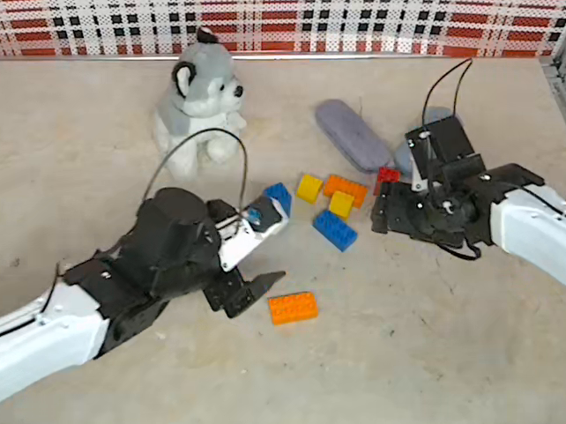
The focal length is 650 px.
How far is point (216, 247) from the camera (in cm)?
73.0
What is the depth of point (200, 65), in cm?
93.7
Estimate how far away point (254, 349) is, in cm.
89.2
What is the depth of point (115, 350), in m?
0.617
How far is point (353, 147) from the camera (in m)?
1.064
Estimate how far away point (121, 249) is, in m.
0.654
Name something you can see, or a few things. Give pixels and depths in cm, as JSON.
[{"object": "long orange lego brick", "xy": [286, 308], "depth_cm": 90.6}]
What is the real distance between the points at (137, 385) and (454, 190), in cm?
49.0
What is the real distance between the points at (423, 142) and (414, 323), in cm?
32.0
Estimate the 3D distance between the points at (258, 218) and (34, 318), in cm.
25.4
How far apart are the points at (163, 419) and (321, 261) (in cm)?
31.4
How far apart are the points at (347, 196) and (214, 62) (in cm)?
29.9
